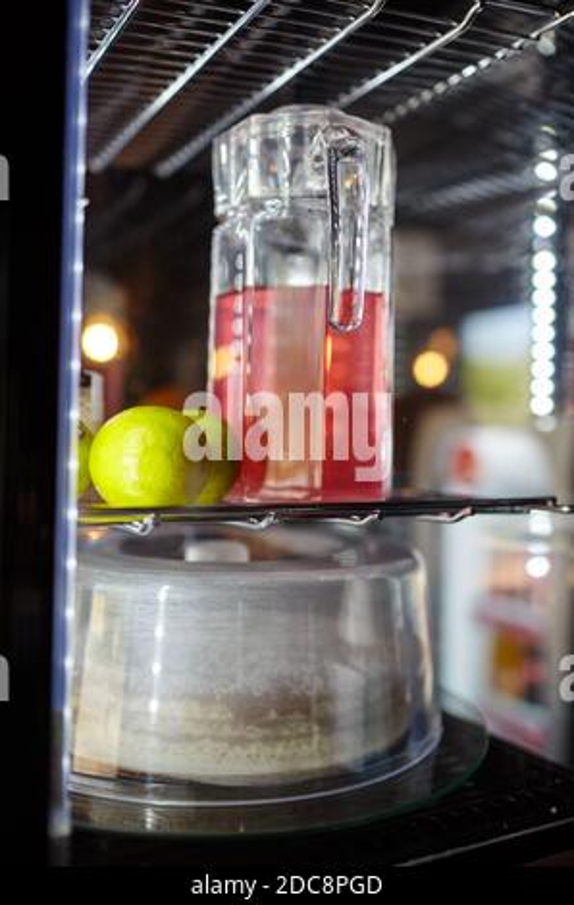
The glass pitcher has a depth from the camera of one hundred three centimetres.
The larger object between the pitcher handle and the glass pitcher turns out to be the glass pitcher.
The camera is separated from the pitcher handle by ninety-eight centimetres.
The glass pitcher is approximately eleven centimetres in width.
A straight line from the pitcher handle at <347, 226> to the glass pitcher at <303, 303> would be seven centimetres long.
